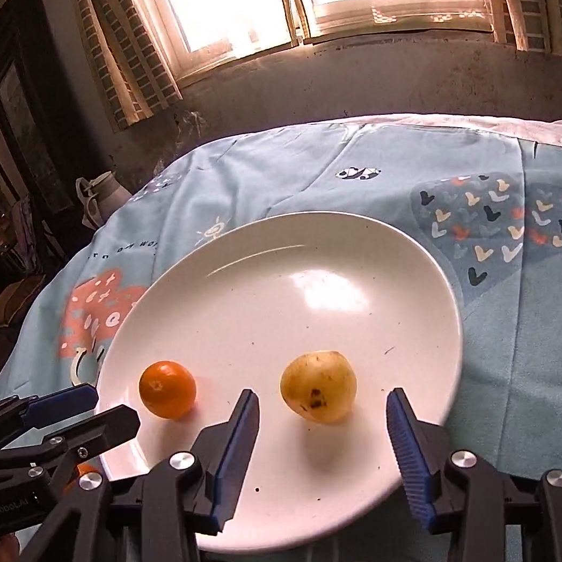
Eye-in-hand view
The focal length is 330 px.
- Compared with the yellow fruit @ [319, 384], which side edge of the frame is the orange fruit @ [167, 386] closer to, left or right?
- left
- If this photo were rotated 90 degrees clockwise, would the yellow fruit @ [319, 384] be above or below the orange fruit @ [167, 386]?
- below
